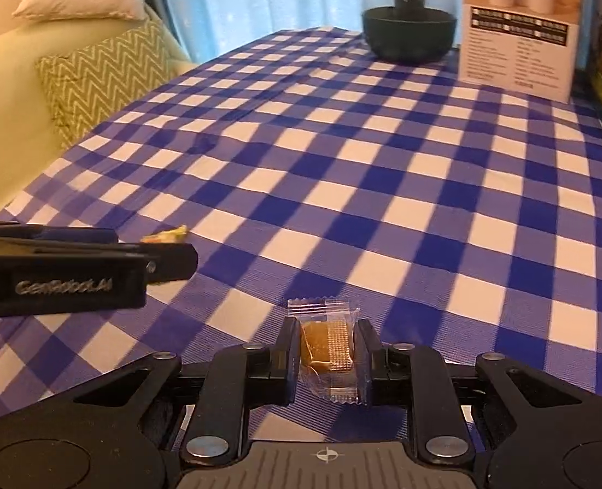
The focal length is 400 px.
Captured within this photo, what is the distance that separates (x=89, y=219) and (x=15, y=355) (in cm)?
12.8

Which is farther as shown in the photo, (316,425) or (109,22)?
(109,22)

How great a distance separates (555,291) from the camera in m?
0.194

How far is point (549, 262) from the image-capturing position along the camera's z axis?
0.209 meters

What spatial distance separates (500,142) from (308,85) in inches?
8.85

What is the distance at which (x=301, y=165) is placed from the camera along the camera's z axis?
0.310 meters

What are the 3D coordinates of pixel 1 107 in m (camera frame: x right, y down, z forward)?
(-0.886, -0.387, 0.918)

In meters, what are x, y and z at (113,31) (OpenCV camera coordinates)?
(-0.592, -0.648, 1.051)

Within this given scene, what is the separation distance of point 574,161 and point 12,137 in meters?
1.327

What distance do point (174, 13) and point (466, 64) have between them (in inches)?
46.52

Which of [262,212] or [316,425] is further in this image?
[262,212]

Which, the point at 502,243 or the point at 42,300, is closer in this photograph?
the point at 42,300

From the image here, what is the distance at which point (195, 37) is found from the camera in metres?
1.225

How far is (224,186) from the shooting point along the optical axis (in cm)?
30.4

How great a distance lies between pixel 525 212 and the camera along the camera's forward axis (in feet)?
0.792

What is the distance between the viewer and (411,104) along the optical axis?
378 millimetres

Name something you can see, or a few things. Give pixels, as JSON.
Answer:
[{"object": "clear wrapper", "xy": [331, 348]}, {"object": "yellow candy", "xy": [167, 234]}]

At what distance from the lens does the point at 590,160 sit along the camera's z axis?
0.904ft
